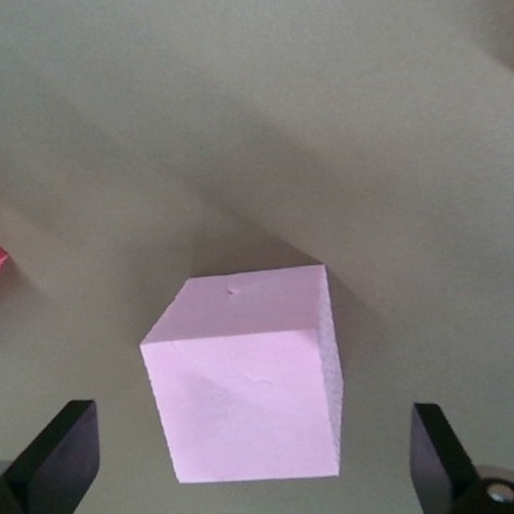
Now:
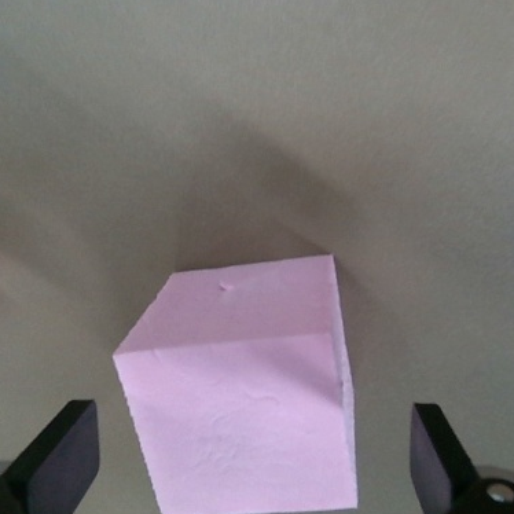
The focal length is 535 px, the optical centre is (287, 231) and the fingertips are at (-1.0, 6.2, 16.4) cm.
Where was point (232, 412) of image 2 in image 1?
[236, 394]
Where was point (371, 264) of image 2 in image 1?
[358, 273]
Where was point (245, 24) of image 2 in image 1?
[251, 71]
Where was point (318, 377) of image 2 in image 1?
[306, 365]
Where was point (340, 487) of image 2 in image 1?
[324, 457]
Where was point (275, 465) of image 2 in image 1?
[271, 437]
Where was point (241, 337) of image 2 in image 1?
[245, 331]
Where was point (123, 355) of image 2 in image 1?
[148, 345]
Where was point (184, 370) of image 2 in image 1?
[198, 358]
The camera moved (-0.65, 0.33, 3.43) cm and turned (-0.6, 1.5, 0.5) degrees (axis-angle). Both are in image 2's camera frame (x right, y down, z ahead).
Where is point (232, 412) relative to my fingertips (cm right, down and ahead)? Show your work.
Same point in image 1: (236, 394)
Lens distortion: small
Without the rotation = (236, 394) rotated by (0.6, -1.5, -0.5) degrees = (223, 389)
Parallax in y = 389 - 412 = -23 px
Pixels from centre = 389 - 231 = 158 px
Depth = (focal length * move down - pixels from centre * move ahead) / parallax = (535 * 0.33 - 158 * 3.43) / (-23) = (176.55 - 541.94) / (-23) = -365.39 / (-23) = 15.9 cm
Right of the camera = (x - centre x) * depth / focal length = (232 - 287) * 15.9 / 535 = -1.6 cm
Down from the camera = (y - centre y) * depth / focal length = (412 - 231) * 15.9 / 535 = 5.4 cm
From the fingertips = (right, down, depth) - fingertips = (-1.6, 5.4, 15.9) - (-1.0, 6.2, 16.4) = (-0.6, -0.8, -0.5) cm
Is that point where the fingertips would close? yes
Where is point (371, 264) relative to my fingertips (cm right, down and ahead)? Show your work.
Same point in image 1: (358, 273)
Lens distortion: small
Without the rotation = (358, 273) rotated by (0.6, -1.5, -0.5) degrees = (344, 267)
Parallax in x = 344 - 371 = -27 px
Pixels from centre = 344 - 287 = 57 px
Depth = (focal length * move right - pixels from centre * move ahead) / parallax = (535 * (-0.65) - 57 * 3.43) / (-27) = (-347.75 - 195.51) / (-27) = -543.26 / (-27) = 20.1 cm
Right of the camera = (x - centre x) * depth / focal length = (371 - 287) * 20.1 / 535 = 3.2 cm
Down from the camera = (y - centre y) * depth / focal length = (264 - 231) * 20.1 / 535 = 1.2 cm
From the fingertips = (right, down, depth) - fingertips = (3.2, 1.2, 20.1) - (-1.0, 6.2, 16.4) = (4.2, -5.0, 3.7) cm
Is that point where the fingertips would close? no
